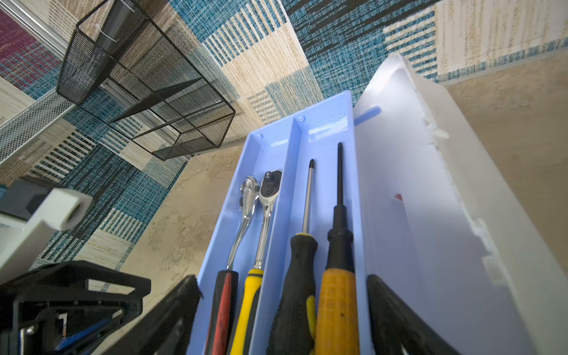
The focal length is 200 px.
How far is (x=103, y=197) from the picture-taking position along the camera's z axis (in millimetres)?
643

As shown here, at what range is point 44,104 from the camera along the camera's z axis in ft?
1.772

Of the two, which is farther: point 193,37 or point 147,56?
point 147,56

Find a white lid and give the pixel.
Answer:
(430, 184)

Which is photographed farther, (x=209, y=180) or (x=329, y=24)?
(x=209, y=180)

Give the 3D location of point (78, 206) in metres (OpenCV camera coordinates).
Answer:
(-0.190, 0.028, 0.188)

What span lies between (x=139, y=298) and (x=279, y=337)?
6.81 inches

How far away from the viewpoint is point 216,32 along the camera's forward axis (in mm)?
434

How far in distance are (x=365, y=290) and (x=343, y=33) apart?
40.1 cm

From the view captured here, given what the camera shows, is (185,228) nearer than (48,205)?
No

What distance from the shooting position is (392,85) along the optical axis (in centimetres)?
17.0

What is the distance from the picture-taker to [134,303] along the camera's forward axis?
0.612 ft

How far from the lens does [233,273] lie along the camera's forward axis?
142 mm

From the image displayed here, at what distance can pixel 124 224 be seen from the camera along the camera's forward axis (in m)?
0.682

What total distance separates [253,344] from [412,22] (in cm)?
43.7

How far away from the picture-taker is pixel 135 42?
0.513 m

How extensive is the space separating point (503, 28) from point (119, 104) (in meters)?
0.971

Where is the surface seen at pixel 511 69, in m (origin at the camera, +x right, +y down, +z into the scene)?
(0.328, -0.141, 0.284)
